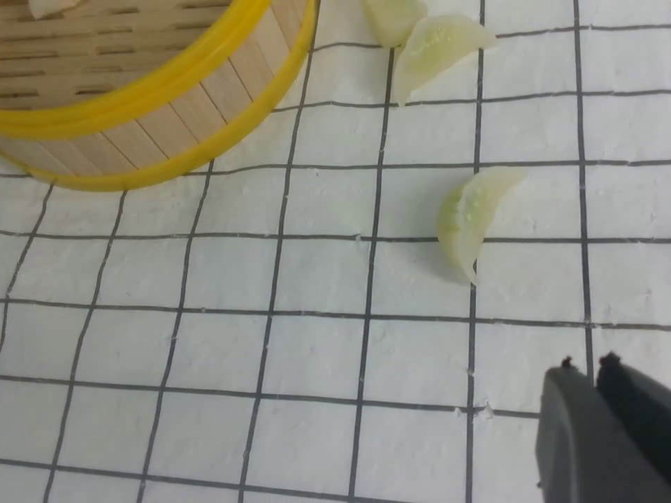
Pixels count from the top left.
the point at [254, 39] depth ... 32 cm
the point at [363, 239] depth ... 31 cm
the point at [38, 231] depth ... 36 cm
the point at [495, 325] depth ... 28 cm
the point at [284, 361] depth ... 30 cm
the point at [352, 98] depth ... 35 cm
